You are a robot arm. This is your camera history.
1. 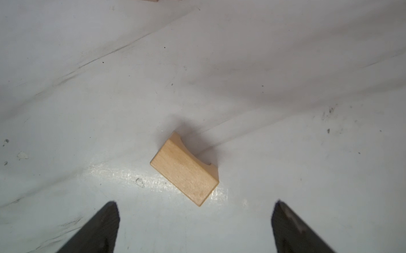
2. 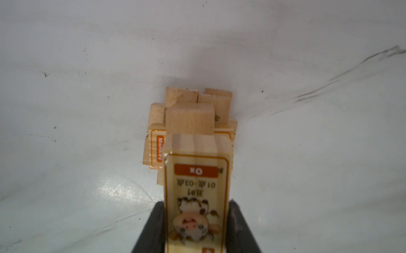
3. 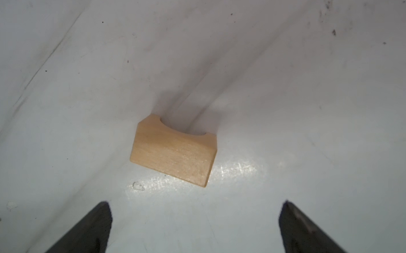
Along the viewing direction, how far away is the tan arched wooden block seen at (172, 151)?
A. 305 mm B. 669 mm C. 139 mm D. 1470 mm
C. 139 mm
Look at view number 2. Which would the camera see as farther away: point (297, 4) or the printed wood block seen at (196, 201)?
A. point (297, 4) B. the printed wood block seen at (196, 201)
A. point (297, 4)
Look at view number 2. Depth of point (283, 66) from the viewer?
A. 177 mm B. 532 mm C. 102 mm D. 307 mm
A. 177 mm
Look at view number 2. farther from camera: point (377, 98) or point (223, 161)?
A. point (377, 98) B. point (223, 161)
A. point (377, 98)
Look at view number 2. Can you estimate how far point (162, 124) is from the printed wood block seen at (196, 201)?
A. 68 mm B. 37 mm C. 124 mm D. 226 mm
A. 68 mm
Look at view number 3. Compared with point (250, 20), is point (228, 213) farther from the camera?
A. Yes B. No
A. Yes
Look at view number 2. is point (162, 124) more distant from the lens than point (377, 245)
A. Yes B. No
B. No
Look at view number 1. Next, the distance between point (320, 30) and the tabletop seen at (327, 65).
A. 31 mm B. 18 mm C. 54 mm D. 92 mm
A. 31 mm
